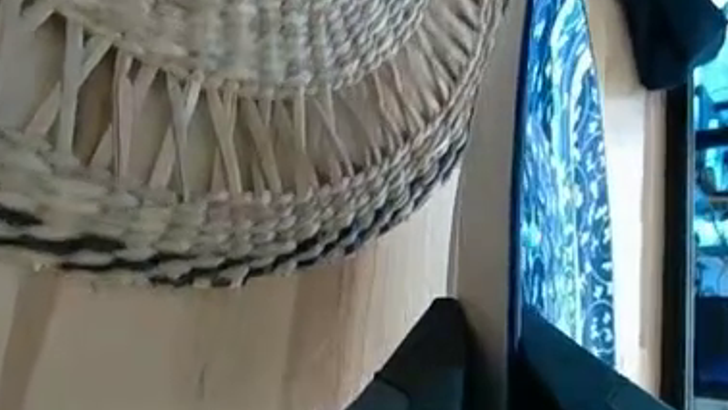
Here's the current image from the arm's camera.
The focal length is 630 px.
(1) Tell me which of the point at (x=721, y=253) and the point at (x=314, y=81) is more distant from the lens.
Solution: the point at (x=721, y=253)
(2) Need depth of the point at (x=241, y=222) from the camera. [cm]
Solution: 21.4 centimetres
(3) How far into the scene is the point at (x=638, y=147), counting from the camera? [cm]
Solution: 49.9 centimetres
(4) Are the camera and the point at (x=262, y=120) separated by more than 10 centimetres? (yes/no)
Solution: yes
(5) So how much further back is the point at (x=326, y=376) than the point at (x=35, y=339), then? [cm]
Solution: 6.8 centimetres
